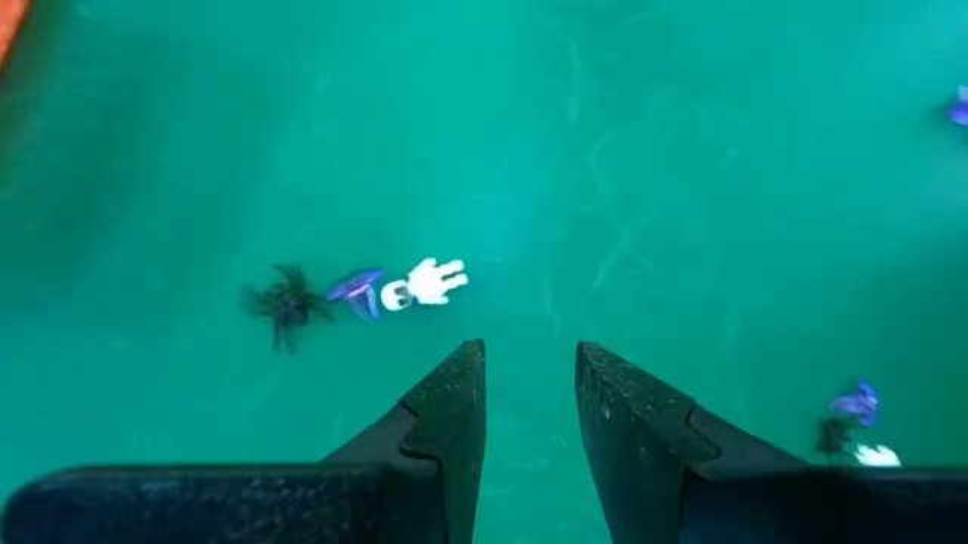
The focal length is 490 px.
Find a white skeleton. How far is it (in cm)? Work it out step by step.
Location: (434, 278)
Edge pixels: (382, 288), (466, 277)
Apparent size = sqrt((466 - 382)**2 + (288 - 277)**2) = 85 px
Real size ~ 3.5 cm
Depth = focal length * real size / apparent size = 490 * 3.5 / 85 = 20.2 cm
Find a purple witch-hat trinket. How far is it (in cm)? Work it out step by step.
Location: (354, 289)
Edge pixels: (327, 292), (375, 295)
Apparent size = sqrt((375 - 327)**2 + (295 - 292)**2) = 48 px
Real size ~ 1.9 cm
Depth = focal length * real size / apparent size = 490 * 1.9 / 48 = 19.4 cm
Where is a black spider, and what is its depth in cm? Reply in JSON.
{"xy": [288, 301], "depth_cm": 19.3}
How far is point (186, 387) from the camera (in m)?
0.186
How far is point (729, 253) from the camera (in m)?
0.253
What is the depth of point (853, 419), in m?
0.281
